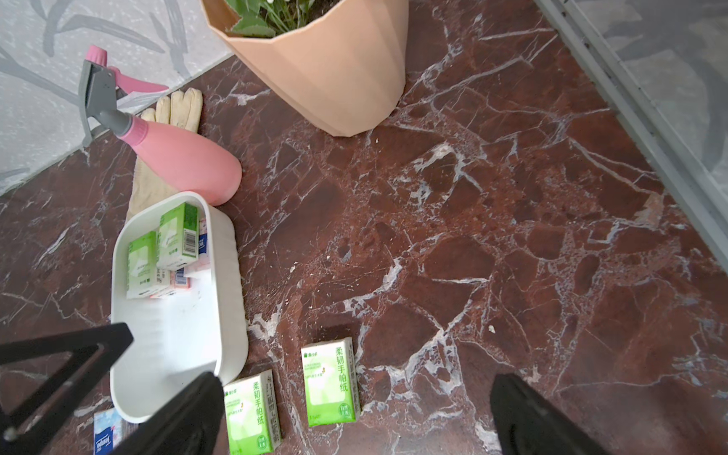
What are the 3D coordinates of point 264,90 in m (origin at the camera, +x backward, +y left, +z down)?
(-0.465, 0.167, -0.214)

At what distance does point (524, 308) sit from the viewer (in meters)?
0.30

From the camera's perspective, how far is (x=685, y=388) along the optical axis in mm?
251

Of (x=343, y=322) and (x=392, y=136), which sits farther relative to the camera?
(x=392, y=136)

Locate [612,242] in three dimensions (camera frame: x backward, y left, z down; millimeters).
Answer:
(-288, -246, 14)

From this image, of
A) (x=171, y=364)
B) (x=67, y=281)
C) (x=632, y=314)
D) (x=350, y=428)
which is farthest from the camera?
(x=67, y=281)

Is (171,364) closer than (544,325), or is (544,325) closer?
(544,325)

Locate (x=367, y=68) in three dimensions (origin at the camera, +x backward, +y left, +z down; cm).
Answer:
(-27.8, -0.3, -14.7)

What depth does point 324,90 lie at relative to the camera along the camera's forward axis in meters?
0.28

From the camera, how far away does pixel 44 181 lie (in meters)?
0.58

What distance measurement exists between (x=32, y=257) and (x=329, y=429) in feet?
2.20

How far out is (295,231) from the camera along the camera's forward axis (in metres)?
0.39

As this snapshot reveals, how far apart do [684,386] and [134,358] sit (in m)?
0.59

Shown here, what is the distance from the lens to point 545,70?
1.127 feet

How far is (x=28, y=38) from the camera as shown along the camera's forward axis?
42.7 cm

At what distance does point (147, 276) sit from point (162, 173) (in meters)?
0.13

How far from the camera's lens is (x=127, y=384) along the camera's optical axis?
349mm

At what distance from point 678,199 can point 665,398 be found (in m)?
0.17

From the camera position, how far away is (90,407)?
0.42m

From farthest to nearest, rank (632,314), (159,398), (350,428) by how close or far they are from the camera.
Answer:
(159,398), (350,428), (632,314)

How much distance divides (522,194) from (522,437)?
0.29m

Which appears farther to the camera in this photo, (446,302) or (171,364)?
(171,364)

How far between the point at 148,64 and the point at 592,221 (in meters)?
0.73
